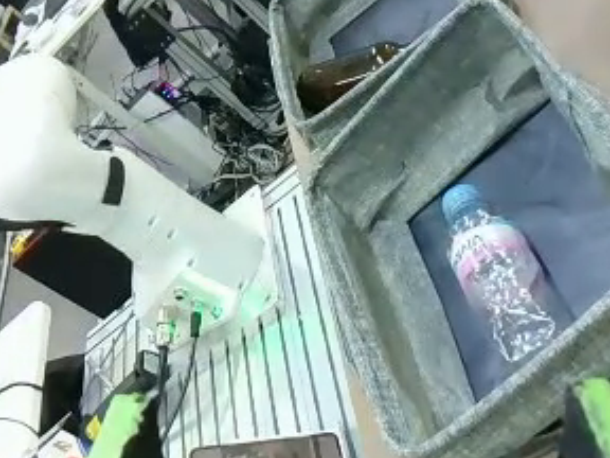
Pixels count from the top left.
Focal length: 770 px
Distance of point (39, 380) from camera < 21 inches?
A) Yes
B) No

B) No

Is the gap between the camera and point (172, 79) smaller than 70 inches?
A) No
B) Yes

A) No

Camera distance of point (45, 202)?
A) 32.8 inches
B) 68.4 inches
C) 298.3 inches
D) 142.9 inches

A) 32.8 inches

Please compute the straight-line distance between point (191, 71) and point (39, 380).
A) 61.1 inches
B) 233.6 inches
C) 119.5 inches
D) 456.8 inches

A) 61.1 inches

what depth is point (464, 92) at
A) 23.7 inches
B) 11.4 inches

A) 23.7 inches

